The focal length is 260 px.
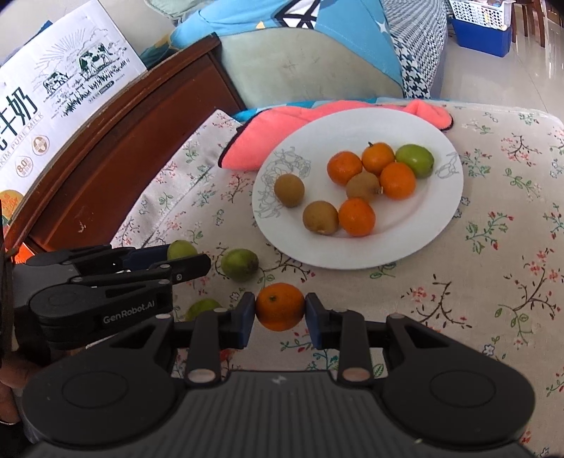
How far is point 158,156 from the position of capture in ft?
1.25

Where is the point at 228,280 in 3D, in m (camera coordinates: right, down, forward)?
(-0.045, 0.040, 0.237)

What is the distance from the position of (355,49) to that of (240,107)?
0.28 metres

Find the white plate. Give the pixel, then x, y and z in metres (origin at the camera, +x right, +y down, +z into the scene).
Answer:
(416, 229), at (0.103, -0.006, 0.177)

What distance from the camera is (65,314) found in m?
0.09

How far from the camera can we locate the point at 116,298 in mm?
112

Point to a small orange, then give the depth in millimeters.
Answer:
[280, 302], 129 millimeters

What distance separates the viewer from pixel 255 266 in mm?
222

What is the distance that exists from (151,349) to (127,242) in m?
0.32

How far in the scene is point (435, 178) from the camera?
0.19 meters

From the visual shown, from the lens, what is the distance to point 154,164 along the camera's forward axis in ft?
1.24

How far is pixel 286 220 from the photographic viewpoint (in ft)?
0.77

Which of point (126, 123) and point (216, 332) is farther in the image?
point (126, 123)

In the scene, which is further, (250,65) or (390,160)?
(250,65)

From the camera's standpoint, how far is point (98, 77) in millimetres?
292

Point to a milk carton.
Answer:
(53, 102)

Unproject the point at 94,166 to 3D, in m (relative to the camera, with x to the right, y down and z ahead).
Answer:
(-0.261, -0.101, 0.299)

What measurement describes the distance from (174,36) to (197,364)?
0.62m

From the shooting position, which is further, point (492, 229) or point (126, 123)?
point (126, 123)

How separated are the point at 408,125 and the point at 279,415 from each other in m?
0.28
